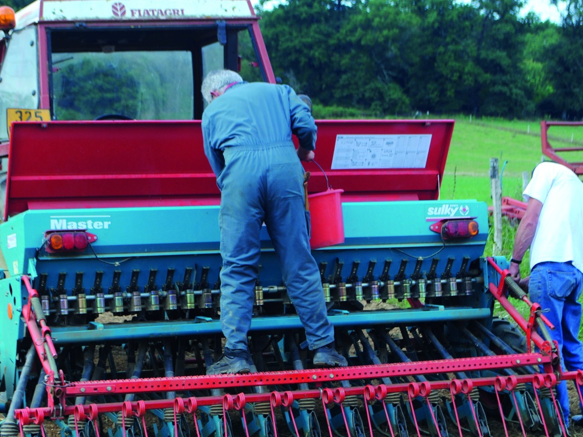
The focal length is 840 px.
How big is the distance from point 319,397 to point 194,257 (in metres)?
1.00

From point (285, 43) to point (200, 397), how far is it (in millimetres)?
56978

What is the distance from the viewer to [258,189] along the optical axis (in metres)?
4.15

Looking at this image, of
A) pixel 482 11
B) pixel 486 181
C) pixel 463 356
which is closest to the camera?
pixel 463 356

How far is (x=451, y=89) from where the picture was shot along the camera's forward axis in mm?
60511

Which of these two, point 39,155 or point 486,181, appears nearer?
point 39,155

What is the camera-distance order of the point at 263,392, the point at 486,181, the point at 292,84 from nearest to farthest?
the point at 263,392 < the point at 486,181 < the point at 292,84

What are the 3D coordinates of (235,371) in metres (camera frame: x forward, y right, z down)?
(4.12, -0.27, 0.75)

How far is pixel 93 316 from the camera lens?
14.8ft

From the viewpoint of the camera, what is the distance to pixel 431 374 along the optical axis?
15.6 feet

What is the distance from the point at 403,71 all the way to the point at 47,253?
197 feet

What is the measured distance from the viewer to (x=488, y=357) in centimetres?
434

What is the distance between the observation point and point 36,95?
5403 millimetres

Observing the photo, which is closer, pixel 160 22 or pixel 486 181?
pixel 160 22

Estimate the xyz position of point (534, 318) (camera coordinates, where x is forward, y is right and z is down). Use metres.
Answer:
(4.59, 1.30, 0.54)

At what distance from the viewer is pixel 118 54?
598 cm

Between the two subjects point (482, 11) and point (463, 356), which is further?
point (482, 11)

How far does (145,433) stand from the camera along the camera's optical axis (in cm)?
400

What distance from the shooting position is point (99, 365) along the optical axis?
14.9 ft

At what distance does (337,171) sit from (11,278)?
201 cm

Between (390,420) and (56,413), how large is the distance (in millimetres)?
1697

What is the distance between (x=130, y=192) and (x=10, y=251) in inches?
30.3

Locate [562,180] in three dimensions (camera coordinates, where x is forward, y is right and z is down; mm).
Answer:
(4841, 1530, -214)
